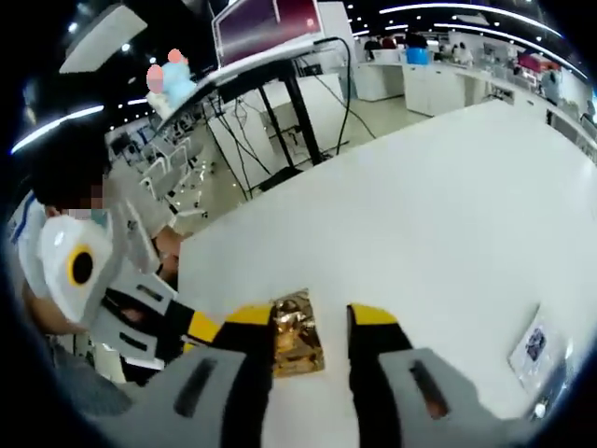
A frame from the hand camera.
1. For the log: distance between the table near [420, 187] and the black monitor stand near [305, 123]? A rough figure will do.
Estimated: 44 centimetres.
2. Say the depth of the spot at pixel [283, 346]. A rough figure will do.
11 centimetres, roughly.
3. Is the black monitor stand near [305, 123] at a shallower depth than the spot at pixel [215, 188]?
Yes
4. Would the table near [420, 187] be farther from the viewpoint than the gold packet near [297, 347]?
Yes
